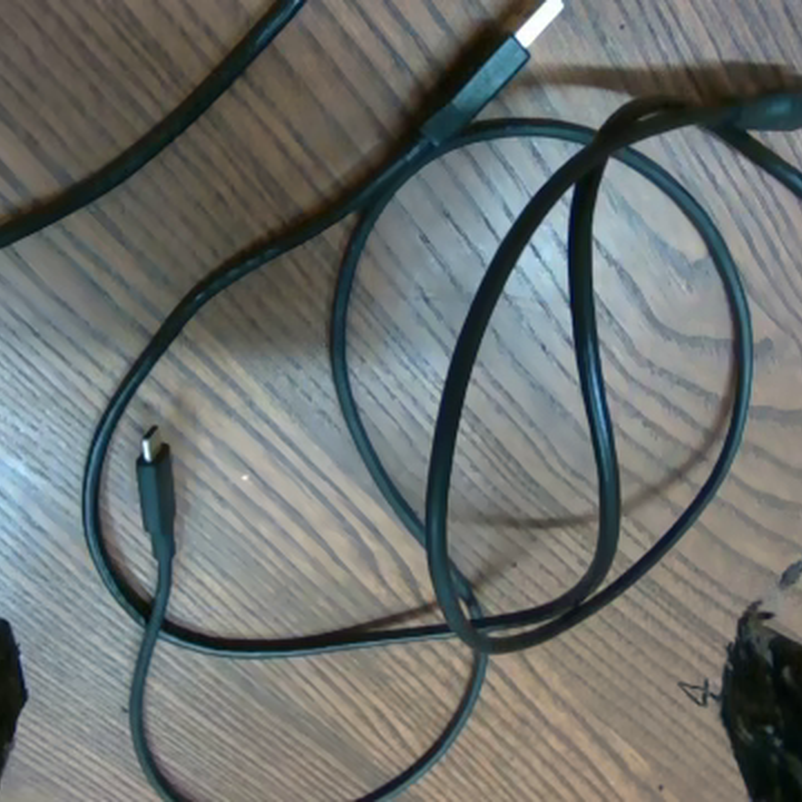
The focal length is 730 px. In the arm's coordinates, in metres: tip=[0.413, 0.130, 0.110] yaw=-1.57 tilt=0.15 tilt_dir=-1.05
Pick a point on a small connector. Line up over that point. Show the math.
Small connector: pixel (154, 464)
Going straight down, the gripper lands at: (321, 370)
Gap right in the picture ~ -0.047 m
Gap up in the picture ~ -0.024 m
Picture right, in the arm's axes = (cos(yaw), sin(yaw)) = (cos(-1.57), sin(-1.57)) = (0.001, -1.000)
Picture up, in the arm's axes = (-sin(yaw), cos(yaw)) = (1.000, 0.001)
Move = gap right * picture right + gap up * picture up = -0.047 * (0.001, -1.000) + (-0.024) * (1.000, 0.001) = (-0.024, 0.047) m
Target = tip + move = (0.413, 0.130) + (-0.024, 0.047) = (0.389, 0.177) m
Distance to move = sqrt((-0.024)**2 + 0.047**2) = 0.053 m
Lined up before moving (within 0.02 m)? 0.053 >= 0.02, so no
